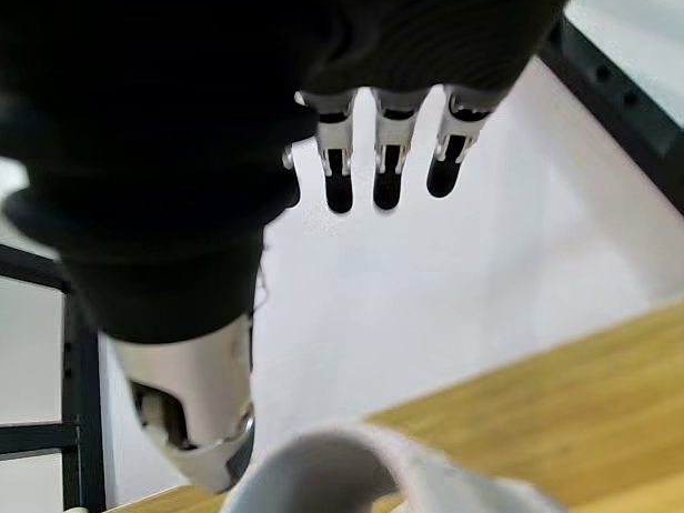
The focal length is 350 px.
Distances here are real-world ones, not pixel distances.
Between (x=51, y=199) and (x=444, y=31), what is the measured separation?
0.194 feet

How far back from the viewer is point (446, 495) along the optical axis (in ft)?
0.295

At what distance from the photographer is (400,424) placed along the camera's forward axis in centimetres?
20.4

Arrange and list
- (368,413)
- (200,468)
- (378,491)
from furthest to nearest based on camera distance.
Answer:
1. (368,413)
2. (378,491)
3. (200,468)

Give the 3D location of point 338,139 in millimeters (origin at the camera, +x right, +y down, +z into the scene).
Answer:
(-2, -52, 156)

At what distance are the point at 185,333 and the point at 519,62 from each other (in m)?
0.075

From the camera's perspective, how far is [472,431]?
0.193 m

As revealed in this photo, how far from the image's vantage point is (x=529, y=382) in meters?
0.196

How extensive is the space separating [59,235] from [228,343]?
3.2 centimetres

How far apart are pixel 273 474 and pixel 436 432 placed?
110 mm

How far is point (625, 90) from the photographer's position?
0.282m

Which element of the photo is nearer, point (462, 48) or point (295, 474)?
point (462, 48)

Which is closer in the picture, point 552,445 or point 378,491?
point 378,491

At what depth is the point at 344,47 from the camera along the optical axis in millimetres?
45

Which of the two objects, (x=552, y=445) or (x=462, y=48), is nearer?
(x=462, y=48)

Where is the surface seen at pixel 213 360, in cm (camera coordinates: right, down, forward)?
(-2.4, 2.0, 6.4)

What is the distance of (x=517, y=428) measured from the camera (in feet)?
0.617

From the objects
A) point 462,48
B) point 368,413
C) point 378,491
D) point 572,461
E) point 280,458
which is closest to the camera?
point 462,48

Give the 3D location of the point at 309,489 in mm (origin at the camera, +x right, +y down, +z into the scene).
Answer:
(-13, 91, 133)

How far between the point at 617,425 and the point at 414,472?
0.148m

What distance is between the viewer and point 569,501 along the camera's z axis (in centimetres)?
17.0

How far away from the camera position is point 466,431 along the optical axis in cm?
19.4

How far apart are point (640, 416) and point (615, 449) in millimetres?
20
